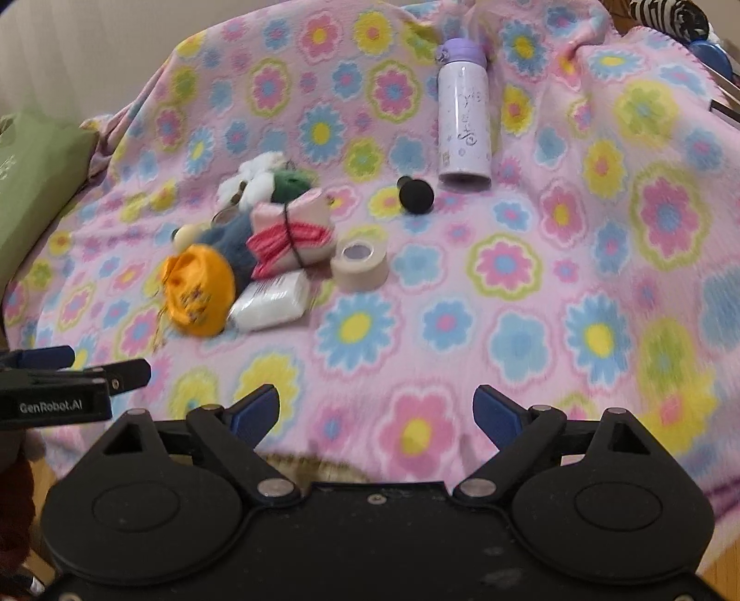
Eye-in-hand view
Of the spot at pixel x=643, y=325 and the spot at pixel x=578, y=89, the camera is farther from the spot at pixel x=578, y=89.
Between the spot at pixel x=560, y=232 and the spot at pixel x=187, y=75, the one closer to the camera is the spot at pixel x=560, y=232.
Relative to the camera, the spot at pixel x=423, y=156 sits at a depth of 39.8 cm.
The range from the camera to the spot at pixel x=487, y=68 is 34.1 cm.
